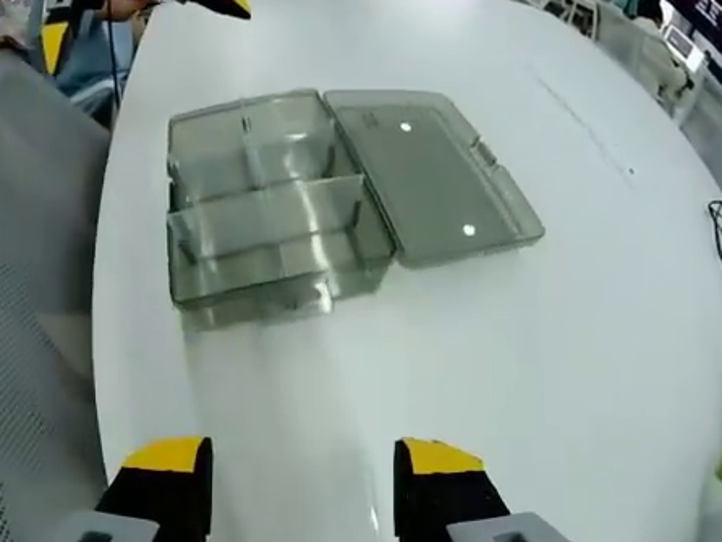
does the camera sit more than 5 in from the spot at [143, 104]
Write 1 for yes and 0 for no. 1
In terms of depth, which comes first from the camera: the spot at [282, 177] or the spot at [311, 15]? The spot at [282, 177].
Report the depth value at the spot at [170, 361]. 7 in.
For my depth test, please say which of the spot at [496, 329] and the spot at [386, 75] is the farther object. The spot at [386, 75].
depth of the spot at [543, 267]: 9 in.
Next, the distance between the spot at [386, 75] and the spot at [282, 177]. 8 in.
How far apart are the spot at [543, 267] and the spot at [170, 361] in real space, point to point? 10 in.
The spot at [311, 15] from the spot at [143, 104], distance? 12 in.
